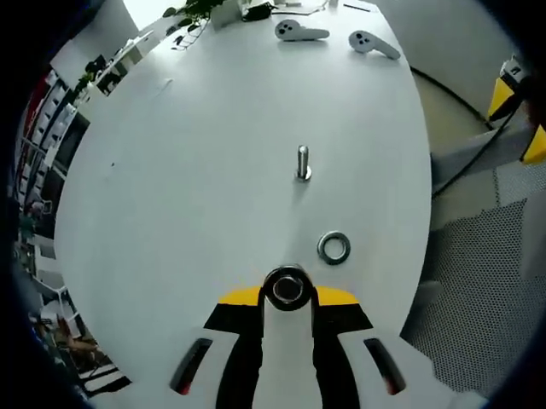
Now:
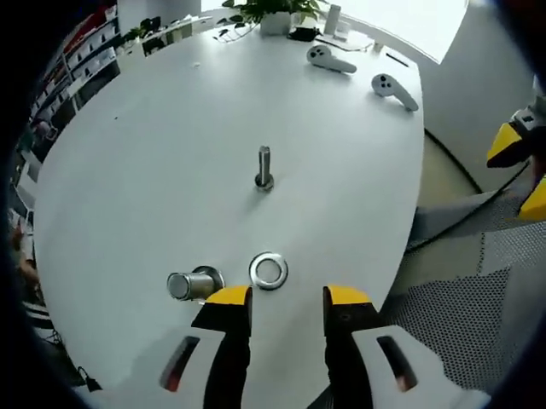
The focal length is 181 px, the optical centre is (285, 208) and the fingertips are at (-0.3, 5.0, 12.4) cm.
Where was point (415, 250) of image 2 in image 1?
[439, 194]
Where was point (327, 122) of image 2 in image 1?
[326, 95]
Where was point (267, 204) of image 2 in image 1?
[311, 191]
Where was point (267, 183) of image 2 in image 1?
[306, 174]
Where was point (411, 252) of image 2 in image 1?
[437, 196]
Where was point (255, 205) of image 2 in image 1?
[301, 195]
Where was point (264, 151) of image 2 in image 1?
[303, 151]
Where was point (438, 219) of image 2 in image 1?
[452, 162]
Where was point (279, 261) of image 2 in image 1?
[340, 237]
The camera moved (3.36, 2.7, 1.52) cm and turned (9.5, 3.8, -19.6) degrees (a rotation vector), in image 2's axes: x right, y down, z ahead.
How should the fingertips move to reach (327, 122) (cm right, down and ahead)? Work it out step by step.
Match in image 1: (326, 95)
Lens distortion: too large to triangulate
Estimated depth ≈ 25.5 cm
Right of the camera ≈ 6.6 cm
Down from the camera ≈ -13.5 cm
From the fingertips = (right, down, depth) - fingertips = (6.6, -13.5, 25.5) - (-0.3, 5.0, 12.4) = (6.9, -18.5, 13.1) cm
If I closed now, would that point be between the fingertips? no
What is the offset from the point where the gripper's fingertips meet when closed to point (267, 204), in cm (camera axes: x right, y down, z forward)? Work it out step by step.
Match in image 1: (311, 191)
Lens distortion: small
Without the rotation = (311, 191) rotated by (-9.5, -3.8, 19.6) degrees = (298, 228)
Parallax in x = 298 - 267 = 31 px
Pixels from centre = 298 - 285 = 13 px
Depth = (focal length · move right - pixels from centre · move ahead) / parallax = (181 · 3.36 - 13 · 1.52) / 31 = (608.16 - 19.76) / 31 = 588.4 / 31 = 19.0 cm
Right of the camera = (x - centre x) · depth / focal length = (267 - 285) · 19.0 / 181 = -1.9 cm
Down from the camera = (y - centre y) · depth / focal length = (204 - 208) · 19.0 / 181 = -0.4 cm
From the fingertips = (right, down, depth) - fingertips = (-1.9, -0.4, 19.0) - (-0.3, 5.0, 12.4) = (-1.6, -5.4, 6.6) cm
If I closed now, would that point be between the fingertips? no
